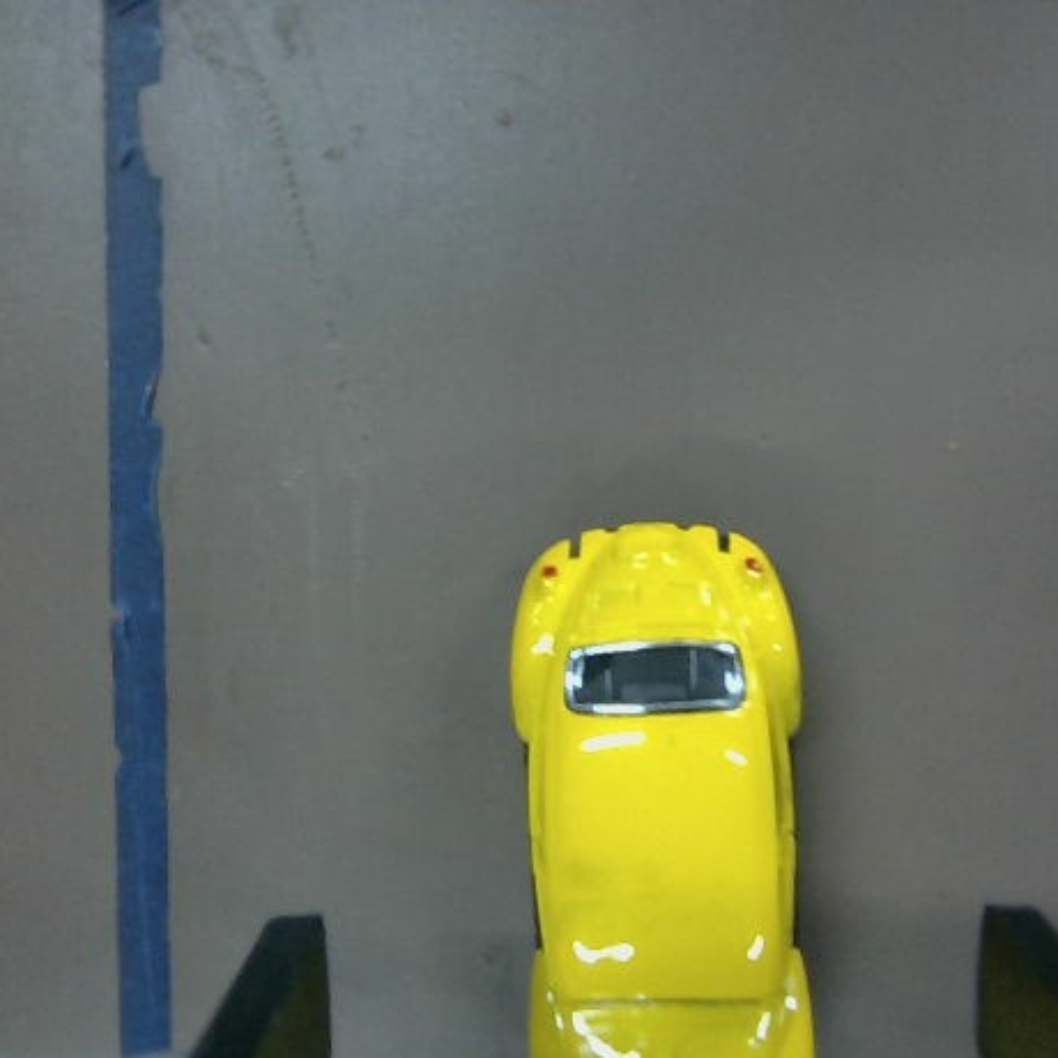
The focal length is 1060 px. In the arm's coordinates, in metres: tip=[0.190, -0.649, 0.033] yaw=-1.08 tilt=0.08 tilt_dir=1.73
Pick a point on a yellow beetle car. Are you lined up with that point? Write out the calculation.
Yellow beetle car: at (658, 695)
Where the gripper would land: (649, 940)
Gap right in the picture ≈ 0.002 m
Gap up in the picture ≈ 0.038 m
Picture right, in the arm's axes = (cos(yaw), sin(yaw)) = (cos(-1.08), sin(-1.08)) = (0.471, -0.882)
Picture up, in the arm's axes = (-sin(yaw), cos(yaw)) = (0.882, 0.471)
Move = gap right × picture right + gap up × picture up = 0.002 × (0.471, -0.882) + 0.038 × (0.882, 0.471) = (0.034, 0.016) m
New position = tip + move = (0.190, -0.649) + (0.034, 0.016) = (0.224, -0.633) m
Length of the move = √(0.034² + 0.016²) = 0.038 m
Lined up (within 0.02 m)? 0.038 ≥ 0.02, so no
